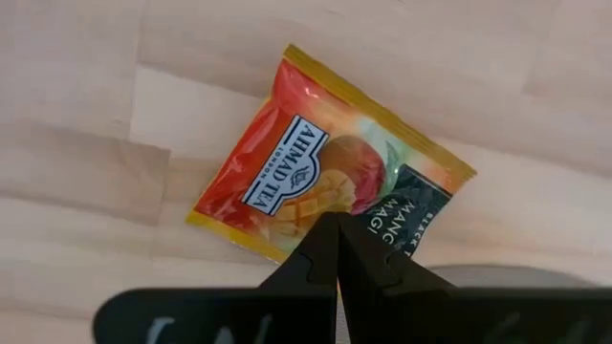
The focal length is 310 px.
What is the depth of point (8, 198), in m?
0.090
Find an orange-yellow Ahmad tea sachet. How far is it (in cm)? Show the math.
Pixel: (328, 156)
Opposite edges: (243, 135), (420, 239)
Span in the image = √((420 − 243)² + (239 − 135)²) = 205 px
Actual span ≈ 6.8 cm
Distance = focal length × actual span / span in the image = 310 × 6.8 / 205 = 10.3 cm
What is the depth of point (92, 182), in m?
0.092
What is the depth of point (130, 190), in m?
0.094
